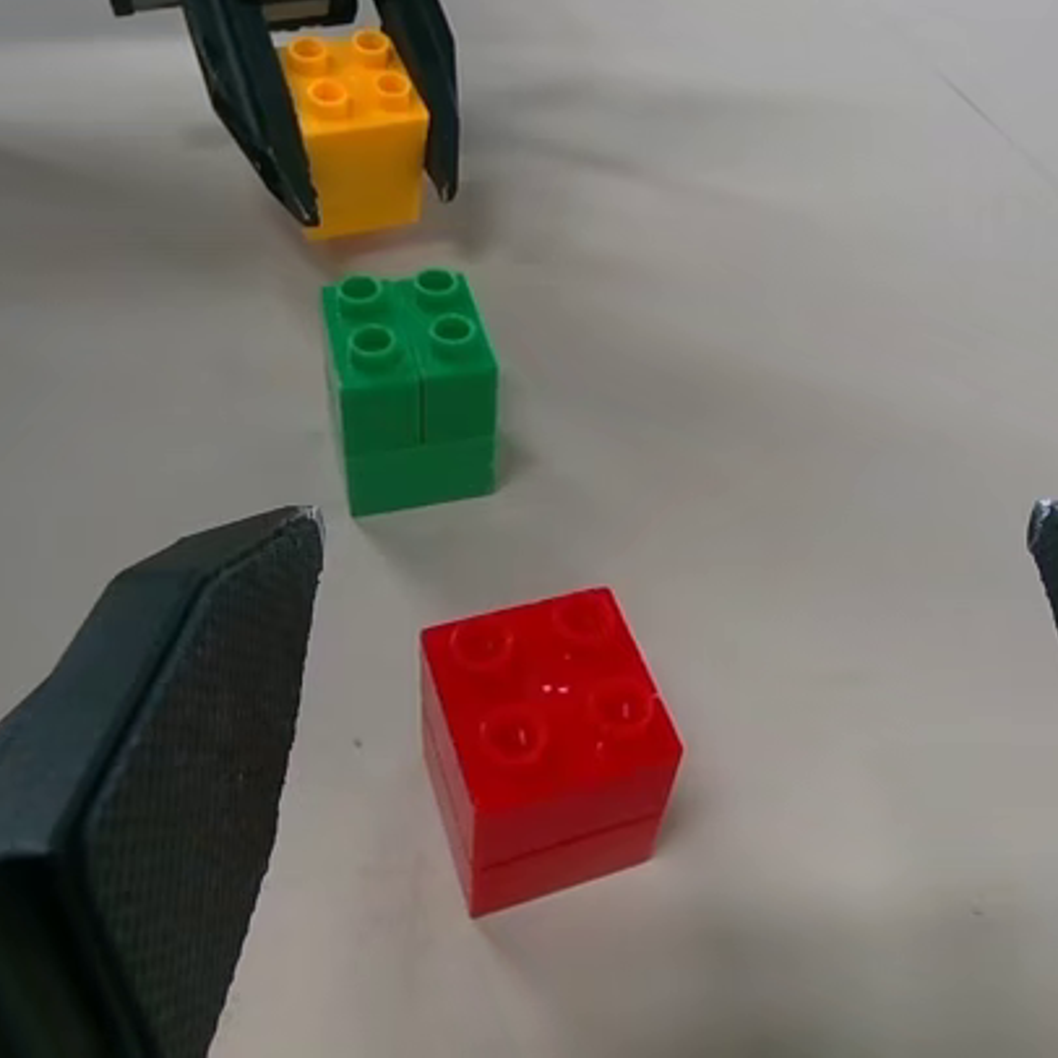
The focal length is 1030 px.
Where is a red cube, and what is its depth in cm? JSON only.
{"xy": [551, 743], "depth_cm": 15.1}
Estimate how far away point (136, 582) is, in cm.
7.6
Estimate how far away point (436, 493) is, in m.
0.220
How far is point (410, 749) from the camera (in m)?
0.184
